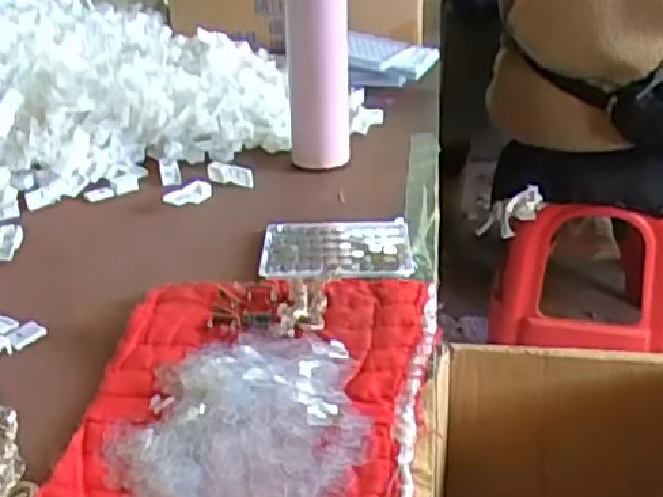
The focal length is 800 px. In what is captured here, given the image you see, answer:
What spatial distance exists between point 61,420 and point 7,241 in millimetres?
290

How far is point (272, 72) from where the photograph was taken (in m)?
1.098

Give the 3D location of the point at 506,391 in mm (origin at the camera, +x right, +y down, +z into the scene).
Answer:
(209, 171, 955)

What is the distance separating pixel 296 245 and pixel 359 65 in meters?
0.487

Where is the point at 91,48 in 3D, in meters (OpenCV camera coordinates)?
(-0.319, -0.266, 1.061)

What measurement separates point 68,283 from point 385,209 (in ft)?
1.131

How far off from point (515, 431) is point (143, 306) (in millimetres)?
547

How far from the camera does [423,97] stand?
1.156 meters

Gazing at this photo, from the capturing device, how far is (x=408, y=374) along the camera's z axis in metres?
0.541

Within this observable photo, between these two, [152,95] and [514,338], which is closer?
[152,95]

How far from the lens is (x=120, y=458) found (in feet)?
1.578

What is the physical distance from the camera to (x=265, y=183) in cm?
86.2

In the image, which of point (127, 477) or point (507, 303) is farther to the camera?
point (507, 303)

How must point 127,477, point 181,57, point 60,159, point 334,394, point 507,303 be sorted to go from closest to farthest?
point 127,477
point 334,394
point 60,159
point 181,57
point 507,303

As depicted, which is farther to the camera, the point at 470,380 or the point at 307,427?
the point at 470,380

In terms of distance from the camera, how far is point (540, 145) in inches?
57.41

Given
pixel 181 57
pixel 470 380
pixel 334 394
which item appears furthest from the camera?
pixel 181 57

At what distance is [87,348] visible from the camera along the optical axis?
1.962 ft

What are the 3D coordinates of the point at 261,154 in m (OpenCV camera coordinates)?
(-0.080, -0.108, 0.911)

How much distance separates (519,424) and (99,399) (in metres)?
0.594

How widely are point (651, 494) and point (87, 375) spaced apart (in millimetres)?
721

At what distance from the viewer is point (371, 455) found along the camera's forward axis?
481 mm

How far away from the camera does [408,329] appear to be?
59.6cm
